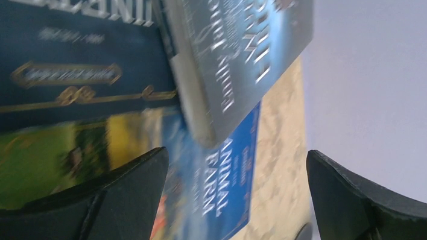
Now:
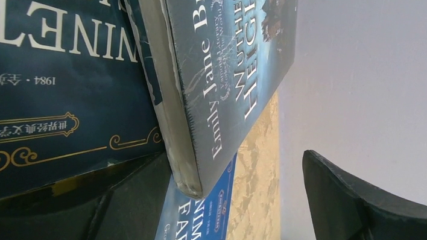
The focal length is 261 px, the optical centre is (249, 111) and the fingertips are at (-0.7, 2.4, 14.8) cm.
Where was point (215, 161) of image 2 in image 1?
[225, 116]
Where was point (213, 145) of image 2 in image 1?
[222, 99]
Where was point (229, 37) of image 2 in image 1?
out of view
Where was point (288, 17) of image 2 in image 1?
out of view
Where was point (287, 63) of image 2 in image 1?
[305, 38]
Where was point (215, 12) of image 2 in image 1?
out of view
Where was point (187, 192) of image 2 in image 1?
[203, 140]
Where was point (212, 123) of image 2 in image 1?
[221, 78]
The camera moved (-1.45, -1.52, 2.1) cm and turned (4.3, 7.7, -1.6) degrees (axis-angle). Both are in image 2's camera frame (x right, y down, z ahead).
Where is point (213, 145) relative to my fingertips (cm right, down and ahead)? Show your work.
Match in image 1: (222, 99)
Lens distortion: small
Without the rotation = (222, 99) rotated by (-4.3, -7.7, 1.6) degrees = (186, 117)
Parallax in y = 117 − 145 = -28 px
Pixels from centre = 117 − 111 = 6 px
Depth = (focal length × move down − pixels from centre × move ahead) / parallax = (261 × (-1.52) − 6 × 2.1) / (-28) = (-396.72 − 12.6) / (-28) = -409.32 / (-28) = 14.6 cm
Right of the camera = (x − centre x) × depth / focal length = (213 − 249) × 14.6 / 261 = -2.0 cm
Down from the camera = (y − centre y) × depth / focal length = (145 − 111) × 14.6 / 261 = 1.9 cm
Offset = (right, down, depth) − fingertips = (-2.0, 1.9, 14.6) − (-0.7, 2.4, 14.8) = (-1.3, -0.5, -0.2) cm
If I closed now, would that point be between the fingertips? yes
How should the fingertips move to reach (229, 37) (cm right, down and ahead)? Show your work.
Match in image 1: out of view, so can't triangulate
Depth ≈ 14.9 cm
Right of the camera = (x − centre x) × depth / focal length = (229 − 249) × 14.9 / 261 = -1.1 cm
Down from the camera = (y − centre y) × depth / focal length = (37 − 111) × 14.9 / 261 = -4.2 cm
Offset = (right, down, depth) − fingertips = (-1.1, -4.2, 14.9) − (-0.7, 2.4, 14.8) = (-0.4, -6.6, 0.1) cm
If I closed now, would that point be between the fingertips? no
